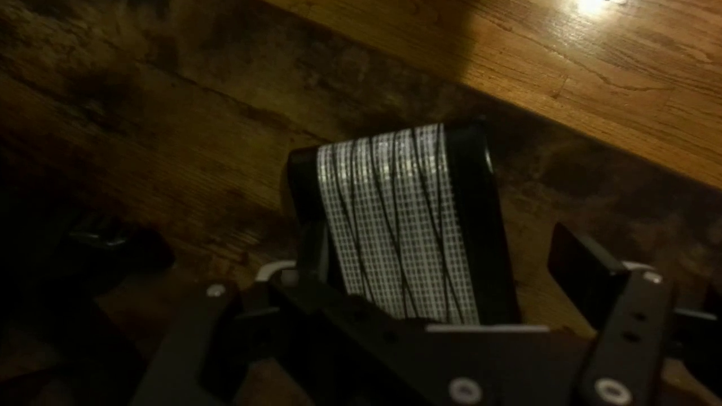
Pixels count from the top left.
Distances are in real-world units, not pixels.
Point x=619, y=344 is how far from point x=42, y=101?

29.6 centimeters.

Point x=186, y=52 is how far from point x=563, y=263?

20.3 centimeters.

Point x=483, y=304 is how far from point x=162, y=278?

18.4 centimeters.

Depth ordering question: point x=619, y=344 in front of point x=42, y=101 relative to the camera? Yes or no?

Yes.

